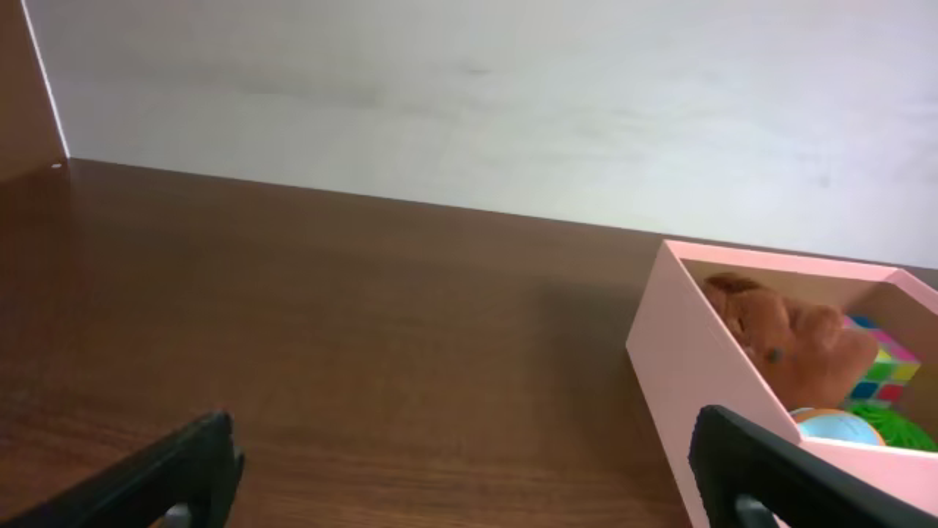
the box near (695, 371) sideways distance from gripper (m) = 0.137 right
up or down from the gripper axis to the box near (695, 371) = down
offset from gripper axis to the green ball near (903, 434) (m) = 0.279 right, 0.161 down
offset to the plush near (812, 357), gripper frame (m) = 0.216 right, 0.112 down, 0.174 forward
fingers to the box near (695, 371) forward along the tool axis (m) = 0.163
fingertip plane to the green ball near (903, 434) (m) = 0.156
